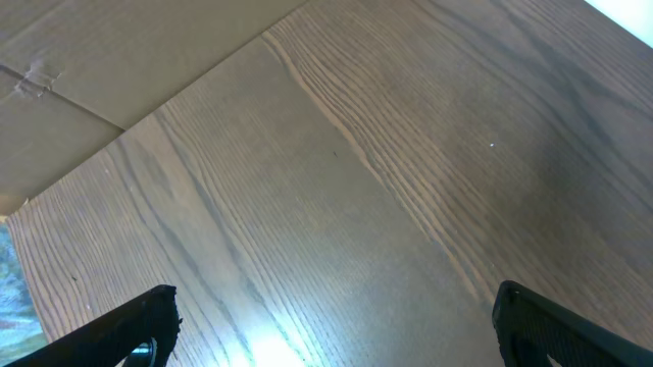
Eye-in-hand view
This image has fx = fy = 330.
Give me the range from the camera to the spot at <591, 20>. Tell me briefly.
Seen from the camera, the spot at <591, 20> lies at a depth of 41 centimetres.
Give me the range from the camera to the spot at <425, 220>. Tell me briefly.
Seen from the camera, the spot at <425, 220> lies at a depth of 38 centimetres.
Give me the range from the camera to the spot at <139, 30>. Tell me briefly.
Seen from the camera, the spot at <139, 30> lies at a depth of 38 centimetres.
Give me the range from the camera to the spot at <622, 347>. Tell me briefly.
Seen from the camera, the spot at <622, 347> lies at a depth of 6 centimetres.
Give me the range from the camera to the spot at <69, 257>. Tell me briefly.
Seen from the camera, the spot at <69, 257> lies at a depth of 43 centimetres.
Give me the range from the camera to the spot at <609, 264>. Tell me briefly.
Seen from the camera, the spot at <609, 264> lies at a depth of 34 centimetres.
